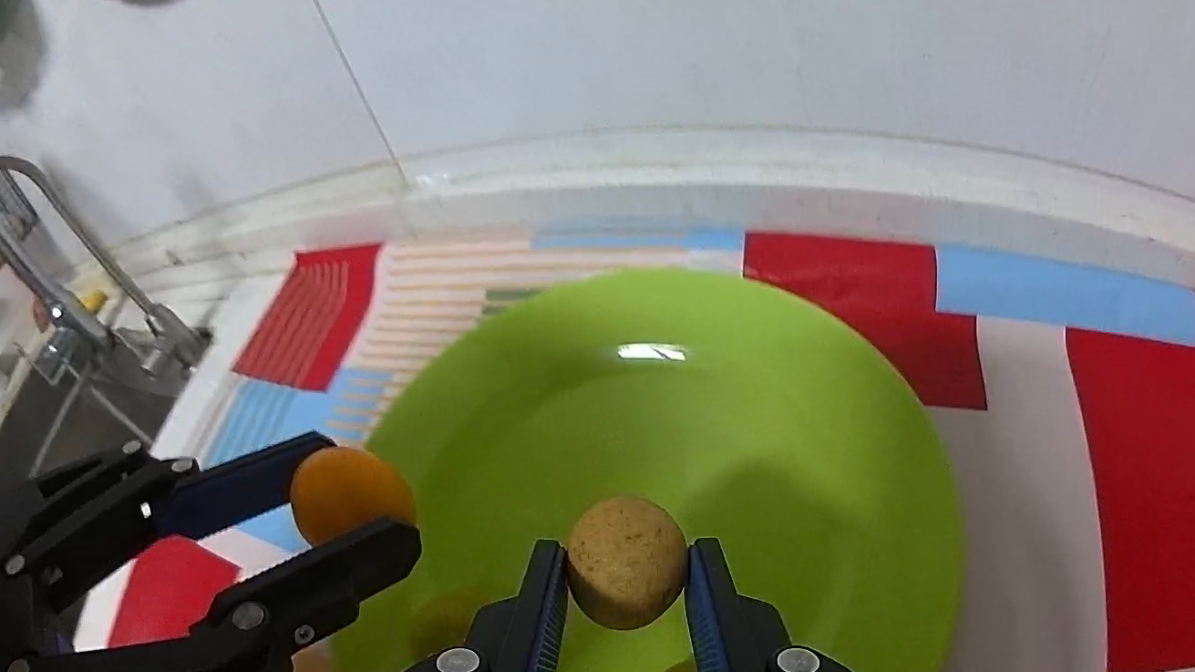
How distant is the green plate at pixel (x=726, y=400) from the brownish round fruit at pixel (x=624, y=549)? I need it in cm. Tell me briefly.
Looks like 10.8 cm.

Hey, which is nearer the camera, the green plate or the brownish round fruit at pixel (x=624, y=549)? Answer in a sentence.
I'd say the brownish round fruit.

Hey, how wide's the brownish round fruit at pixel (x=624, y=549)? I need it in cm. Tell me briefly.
Looks like 2.3 cm.

